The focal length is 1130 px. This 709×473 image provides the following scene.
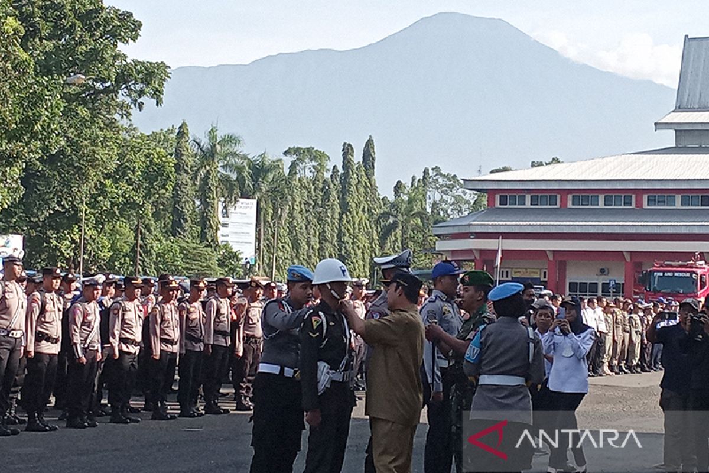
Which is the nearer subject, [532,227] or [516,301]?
[516,301]

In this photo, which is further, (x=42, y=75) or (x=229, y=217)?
(x=229, y=217)

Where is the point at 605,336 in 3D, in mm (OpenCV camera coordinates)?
(6654, 2657, 30094)

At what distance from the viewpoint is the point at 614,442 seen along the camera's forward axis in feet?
48.2

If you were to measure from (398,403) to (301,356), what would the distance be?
0.86 m

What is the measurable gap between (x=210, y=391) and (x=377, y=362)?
932cm

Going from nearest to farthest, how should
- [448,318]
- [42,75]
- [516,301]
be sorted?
[516,301] < [448,318] < [42,75]

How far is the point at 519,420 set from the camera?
8547mm

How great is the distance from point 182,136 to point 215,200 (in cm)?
448

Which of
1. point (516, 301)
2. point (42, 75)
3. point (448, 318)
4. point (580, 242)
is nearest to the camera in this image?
point (516, 301)

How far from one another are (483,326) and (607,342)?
22.2 meters

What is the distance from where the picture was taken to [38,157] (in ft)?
119

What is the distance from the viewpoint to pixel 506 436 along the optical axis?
8547 millimetres

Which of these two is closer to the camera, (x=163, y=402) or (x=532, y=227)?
(x=163, y=402)

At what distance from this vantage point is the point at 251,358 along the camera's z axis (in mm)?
18750

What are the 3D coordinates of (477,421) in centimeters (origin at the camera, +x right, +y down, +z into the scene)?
(94, 141, 866)

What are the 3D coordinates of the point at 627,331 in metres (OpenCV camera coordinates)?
(7.69, 2.69, 31.94)

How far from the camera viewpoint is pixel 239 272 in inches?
2847

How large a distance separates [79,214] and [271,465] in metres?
32.2

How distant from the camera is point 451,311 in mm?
10625

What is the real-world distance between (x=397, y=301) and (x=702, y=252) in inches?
2215

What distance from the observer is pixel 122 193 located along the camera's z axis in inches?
1598

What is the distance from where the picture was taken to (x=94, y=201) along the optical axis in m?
39.8
